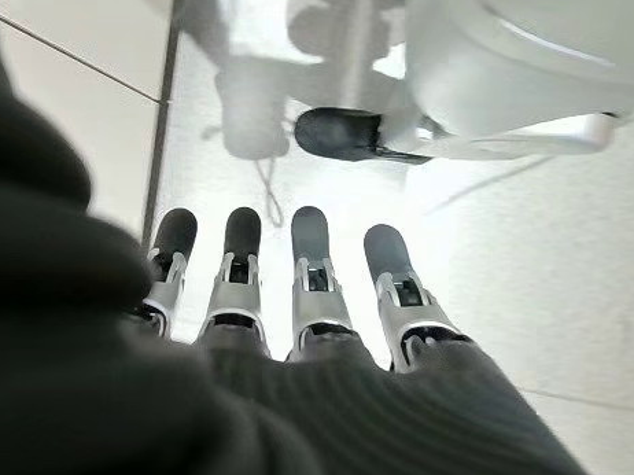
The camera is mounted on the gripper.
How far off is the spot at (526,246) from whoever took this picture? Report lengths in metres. About 0.582 m.
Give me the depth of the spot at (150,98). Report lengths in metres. About 0.443 m.
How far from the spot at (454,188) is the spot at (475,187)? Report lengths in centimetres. About 2.5 cm.
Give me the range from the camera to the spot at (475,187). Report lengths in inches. About 22.6 in.
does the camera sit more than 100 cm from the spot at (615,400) Nope.
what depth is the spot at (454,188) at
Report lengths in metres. About 0.572 m.
